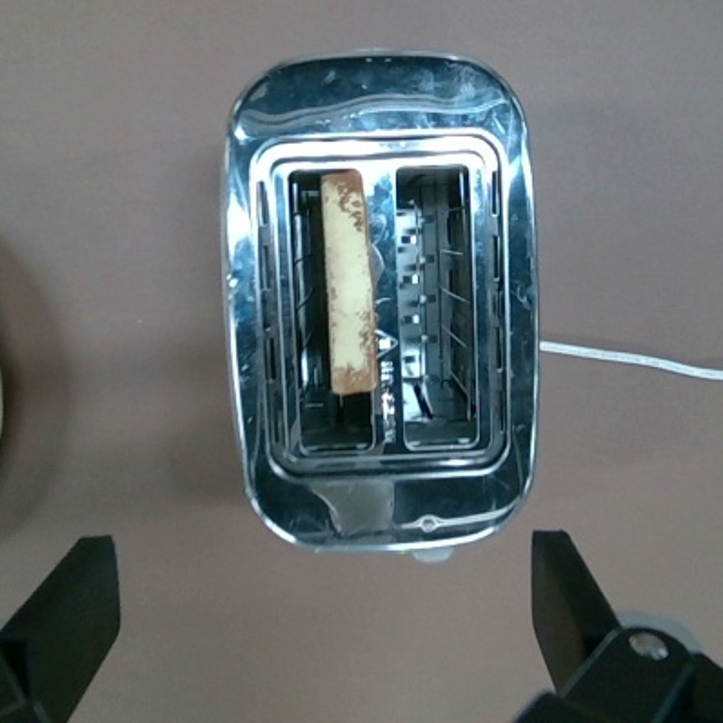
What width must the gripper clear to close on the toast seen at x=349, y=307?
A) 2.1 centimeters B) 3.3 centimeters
A)
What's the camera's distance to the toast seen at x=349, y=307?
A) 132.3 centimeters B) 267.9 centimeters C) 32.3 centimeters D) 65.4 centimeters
C)
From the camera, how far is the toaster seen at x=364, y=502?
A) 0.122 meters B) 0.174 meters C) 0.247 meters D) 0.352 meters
D)
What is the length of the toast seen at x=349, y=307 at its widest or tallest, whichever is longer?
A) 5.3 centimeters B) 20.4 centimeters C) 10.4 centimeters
C)
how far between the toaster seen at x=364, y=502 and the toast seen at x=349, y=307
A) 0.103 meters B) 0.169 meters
A)
